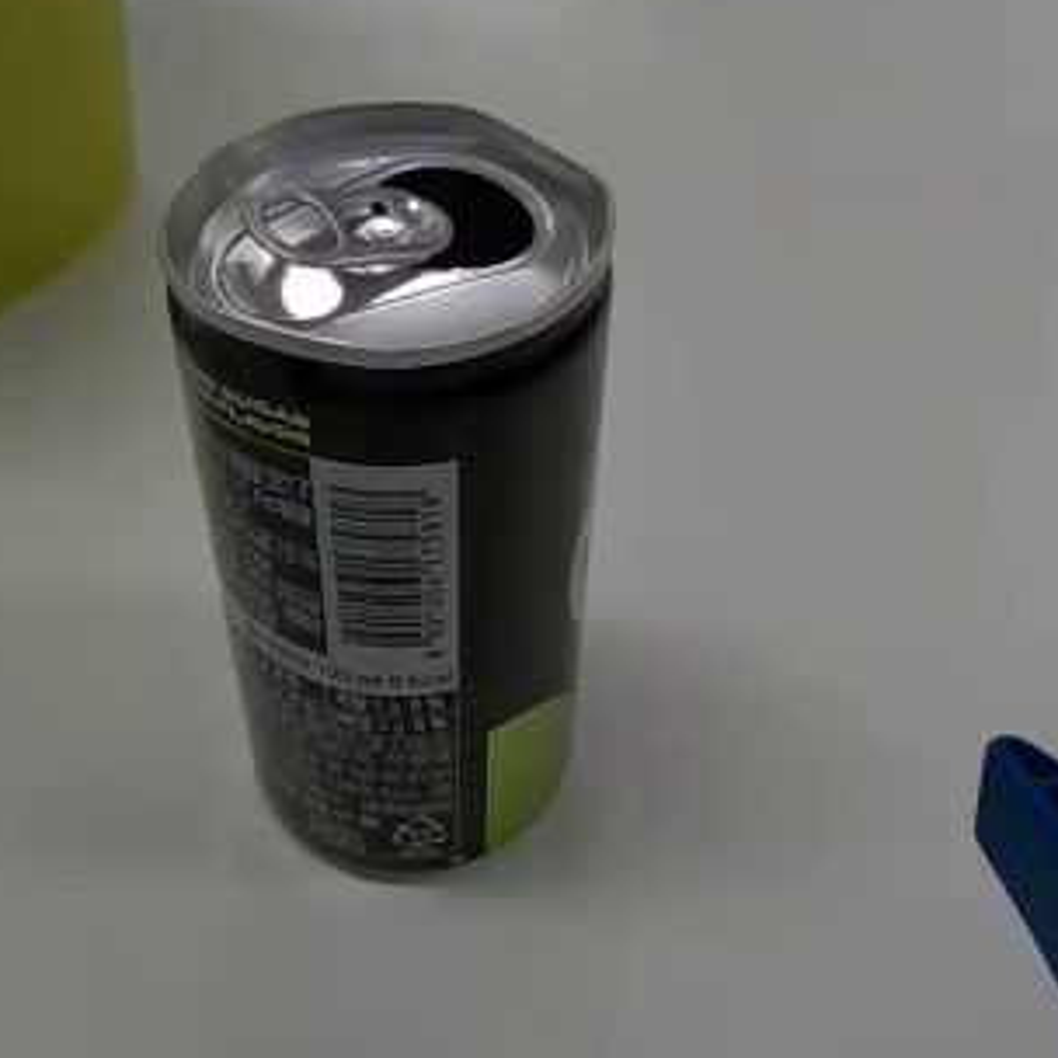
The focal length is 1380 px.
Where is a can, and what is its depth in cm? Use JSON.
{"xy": [391, 384], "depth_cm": 14.1}
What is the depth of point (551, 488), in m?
0.160
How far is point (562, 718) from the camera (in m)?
0.198
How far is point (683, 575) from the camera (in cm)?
24.9
